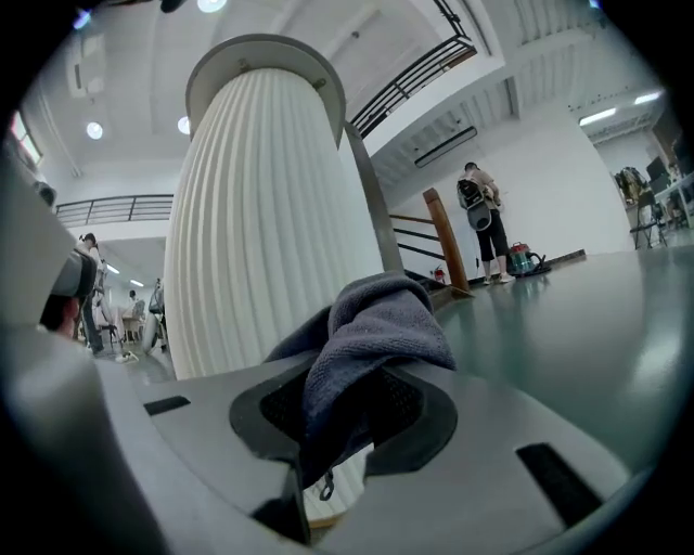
Range to the spot at (454, 261) in inches?
62.3 inches
What depth does the camera see the spot at (279, 384) at in inches?
2.4 inches
What's the camera depth reading for the spot at (338, 386) in inches?
2.8 inches
What's the straight distance from the spot at (454, 275) over to the spot at (392, 348) in inches?
74.8 inches
Depth of the spot at (454, 275) minus depth of the spot at (333, 382) in inches?
60.0 inches
Need to know the nearer one: the spot at (392, 348) or the spot at (482, 165).
the spot at (392, 348)
In the actual world, the spot at (454, 261) is how far from the spot at (333, 382) in inches?
75.5 inches
